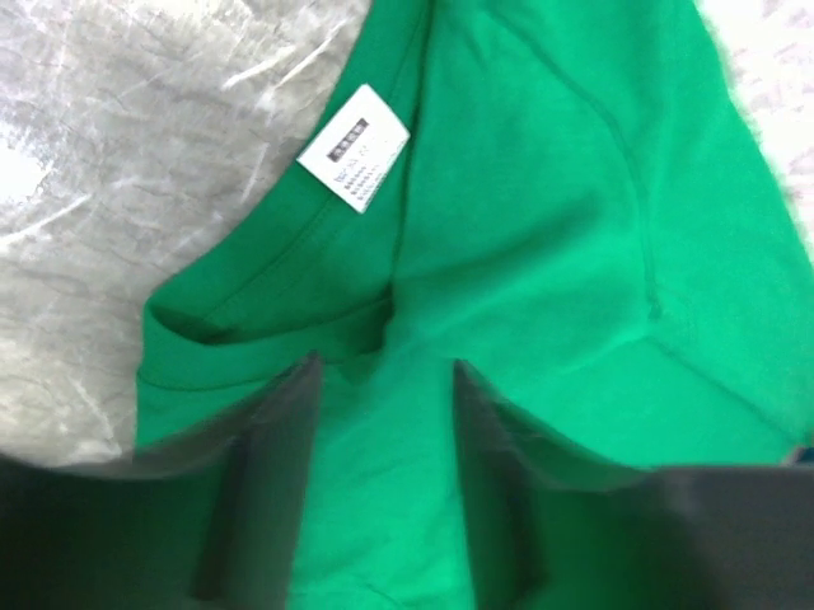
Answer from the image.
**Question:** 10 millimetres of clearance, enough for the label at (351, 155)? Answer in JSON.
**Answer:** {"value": false}

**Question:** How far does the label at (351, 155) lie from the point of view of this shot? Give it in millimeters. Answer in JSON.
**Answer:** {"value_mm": 164}

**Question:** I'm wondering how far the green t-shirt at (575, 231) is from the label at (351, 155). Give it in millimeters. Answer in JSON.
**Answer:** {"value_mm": 112}

